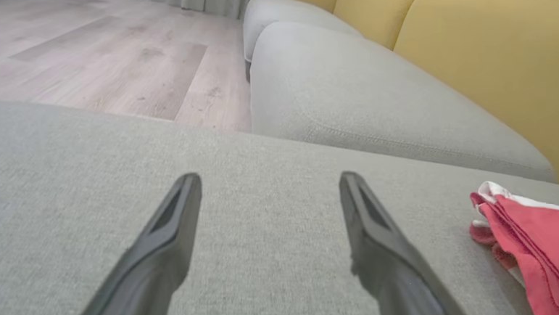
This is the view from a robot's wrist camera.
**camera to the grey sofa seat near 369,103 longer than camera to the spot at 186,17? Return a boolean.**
false

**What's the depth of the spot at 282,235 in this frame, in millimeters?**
252 mm

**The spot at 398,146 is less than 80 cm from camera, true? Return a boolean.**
true

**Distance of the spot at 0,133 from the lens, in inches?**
11.7 in

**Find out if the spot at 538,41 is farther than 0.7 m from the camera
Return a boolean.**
true

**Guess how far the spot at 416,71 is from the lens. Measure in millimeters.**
1069 mm

